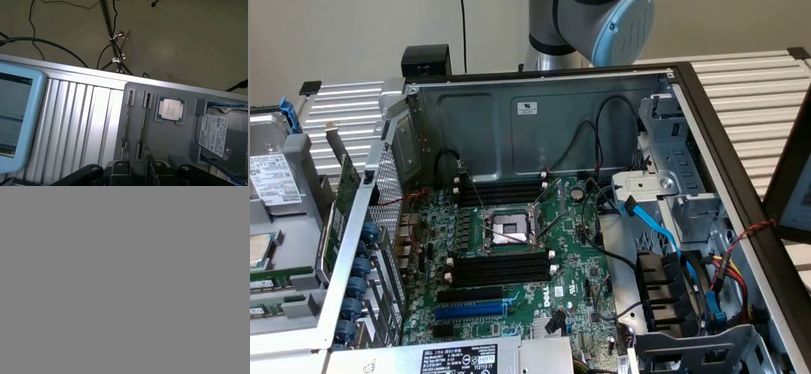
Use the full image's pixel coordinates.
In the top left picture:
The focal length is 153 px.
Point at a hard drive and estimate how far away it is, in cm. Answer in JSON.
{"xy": [217, 136], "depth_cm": 24.9}
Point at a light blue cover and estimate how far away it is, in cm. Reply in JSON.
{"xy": [33, 120], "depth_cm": 31.1}
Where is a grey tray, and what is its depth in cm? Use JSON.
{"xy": [167, 139], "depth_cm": 32.7}
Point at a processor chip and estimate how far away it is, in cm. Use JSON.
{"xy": [171, 109], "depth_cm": 31.6}
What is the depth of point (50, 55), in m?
1.194
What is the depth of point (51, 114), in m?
0.341
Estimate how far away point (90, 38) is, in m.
1.208
